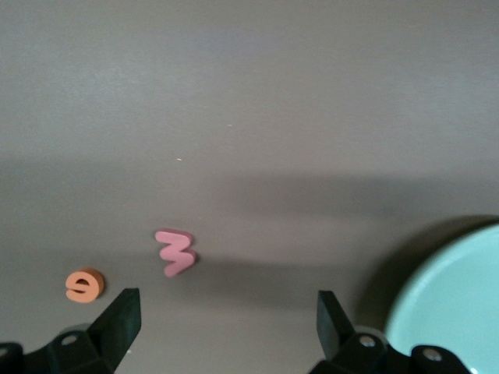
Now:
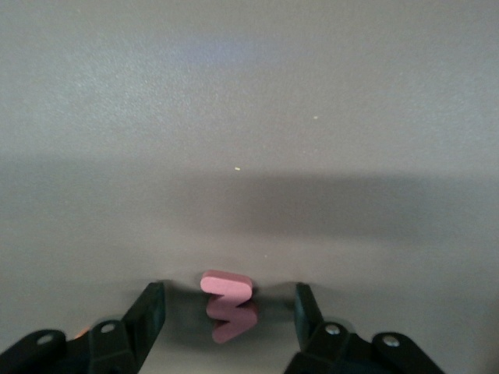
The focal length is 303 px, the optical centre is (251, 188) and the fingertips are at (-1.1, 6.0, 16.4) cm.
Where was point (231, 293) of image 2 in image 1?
[176, 243]
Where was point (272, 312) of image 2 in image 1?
[205, 255]
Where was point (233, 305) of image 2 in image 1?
[178, 251]
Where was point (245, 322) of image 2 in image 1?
[186, 262]
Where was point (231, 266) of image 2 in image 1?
[177, 225]
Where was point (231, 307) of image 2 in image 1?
[176, 252]
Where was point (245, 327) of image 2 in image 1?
[186, 265]
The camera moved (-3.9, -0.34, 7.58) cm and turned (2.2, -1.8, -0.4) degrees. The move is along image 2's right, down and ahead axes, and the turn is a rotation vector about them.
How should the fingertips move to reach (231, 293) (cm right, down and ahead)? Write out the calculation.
In image 1: (176, 243)
Lens distortion: small
Without the rotation = (176, 243) rotated by (-2.2, 1.8, 0.4) degrees = (185, 254)
Parallax in x = 185 − 231 = -46 px
Pixels from centre = 185 − 251 = -66 px
Depth = (focal length × move right − pixels from centre × move ahead) / parallax = (303 × (-3.9) − (-66) × 7.58) / (-46) = (-1181.7 − (-500.28)) / (-46) = -681.42 / (-46) = 14.8 cm
Right of the camera = (x − centre x) × depth / focal length = (231 − 251) × 14.8 / 303 = -1.0 cm
Down from the camera = (y − centre y) × depth / focal length = (293 − 188) × 14.8 / 303 = 5.1 cm
From the fingertips = (right, down, depth) − fingertips = (-1.0, 5.1, 14.8) − (-1.1, 6.0, 16.4) = (0.1, -0.9, -1.6) cm
Between the fingers? yes
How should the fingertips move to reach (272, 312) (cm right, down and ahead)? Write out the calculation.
In image 1: (205, 255)
Lens distortion: small
Without the rotation = (205, 255) rotated by (-2.2, 1.8, 0.4) degrees = (214, 267)
Parallax in x = 214 − 272 = -58 px
Pixels from centre = 214 − 251 = -37 px
Depth = (focal length × move right − pixels from centre × move ahead) / parallax = (303 × (-3.9) − (-37) × 7.58) / (-58) = (-1181.7 − (-280.46)) / (-58) = -901.24 / (-58) = 15.5 cm
Right of the camera = (x − centre x) × depth / focal length = (272 − 251) × 15.5 / 303 = 1.1 cm
Down from the camera = (y − centre y) × depth / focal length = (312 − 188) × 15.5 / 303 = 6.3 cm
From the fingertips = (right, down, depth) − fingertips = (1.1, 6.3, 15.5) − (-1.1, 6.0, 16.4) = (2.2, 0.3, -0.9) cm
Between the fingers? maybe
